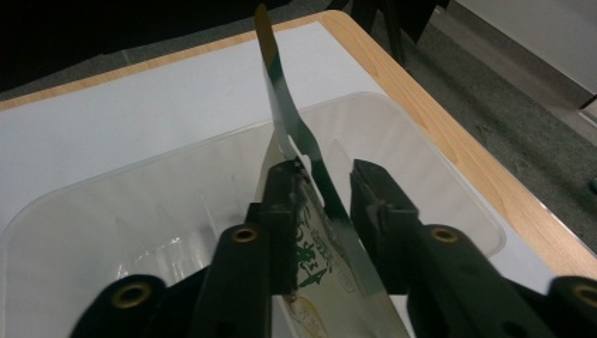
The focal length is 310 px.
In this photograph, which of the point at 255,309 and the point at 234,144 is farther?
the point at 234,144

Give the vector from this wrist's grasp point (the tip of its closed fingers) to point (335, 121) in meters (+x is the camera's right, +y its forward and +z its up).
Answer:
(0.018, 0.108, 0.040)

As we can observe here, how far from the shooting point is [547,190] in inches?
40.82

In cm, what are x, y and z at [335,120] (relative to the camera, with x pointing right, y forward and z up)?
(2.7, 22.0, 3.5)

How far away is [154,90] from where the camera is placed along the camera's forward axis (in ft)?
1.09

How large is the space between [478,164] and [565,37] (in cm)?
133.3

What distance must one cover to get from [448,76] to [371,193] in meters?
1.43

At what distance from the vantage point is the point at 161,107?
32.1 centimetres

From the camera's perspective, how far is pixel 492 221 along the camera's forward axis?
0.554ft

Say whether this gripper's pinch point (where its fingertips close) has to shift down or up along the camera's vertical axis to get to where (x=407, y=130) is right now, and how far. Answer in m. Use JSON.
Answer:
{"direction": "up", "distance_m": 0.032}

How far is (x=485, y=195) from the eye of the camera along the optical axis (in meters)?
0.30

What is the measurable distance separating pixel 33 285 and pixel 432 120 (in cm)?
36.8

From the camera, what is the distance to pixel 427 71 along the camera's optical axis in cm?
131.3

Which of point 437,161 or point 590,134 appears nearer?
point 437,161

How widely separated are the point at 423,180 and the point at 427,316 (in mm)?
155

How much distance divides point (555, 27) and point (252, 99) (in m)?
1.47

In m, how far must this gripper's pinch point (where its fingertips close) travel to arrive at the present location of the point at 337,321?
0.07

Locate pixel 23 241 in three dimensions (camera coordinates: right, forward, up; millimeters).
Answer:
(-140, 155, -37)

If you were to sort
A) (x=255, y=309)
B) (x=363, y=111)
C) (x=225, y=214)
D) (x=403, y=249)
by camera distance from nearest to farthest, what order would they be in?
(x=255, y=309), (x=403, y=249), (x=363, y=111), (x=225, y=214)

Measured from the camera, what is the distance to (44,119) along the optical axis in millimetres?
301

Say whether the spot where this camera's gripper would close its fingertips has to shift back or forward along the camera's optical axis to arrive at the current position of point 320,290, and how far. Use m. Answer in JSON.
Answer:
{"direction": "forward", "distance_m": 0.037}

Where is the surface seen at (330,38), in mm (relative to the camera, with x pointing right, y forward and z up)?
(41, 393, 167)

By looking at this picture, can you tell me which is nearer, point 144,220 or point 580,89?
point 144,220

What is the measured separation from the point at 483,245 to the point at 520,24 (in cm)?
156.4

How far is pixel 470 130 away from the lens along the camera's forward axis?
115.6cm

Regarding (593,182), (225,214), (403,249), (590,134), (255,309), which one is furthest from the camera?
(590,134)

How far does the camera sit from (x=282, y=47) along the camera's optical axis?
0.38 m
